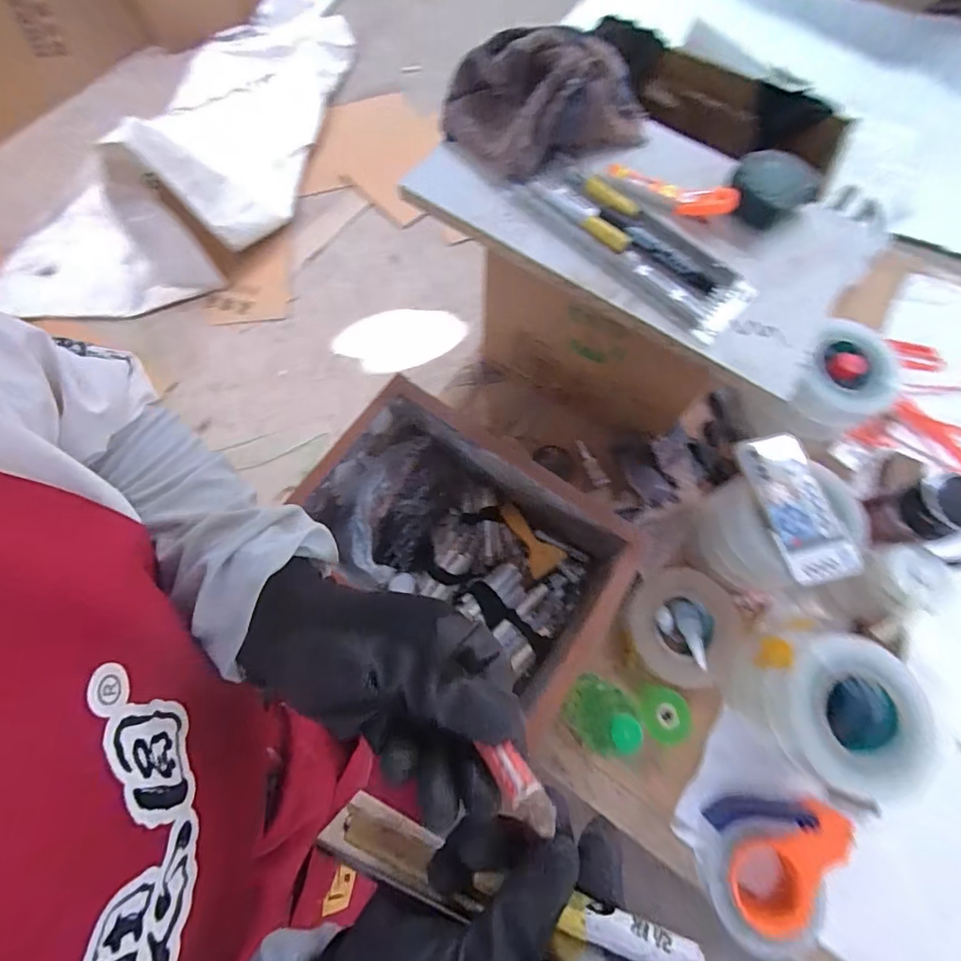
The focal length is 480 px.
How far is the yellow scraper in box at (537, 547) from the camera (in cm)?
66.4
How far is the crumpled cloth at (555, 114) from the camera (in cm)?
46.2
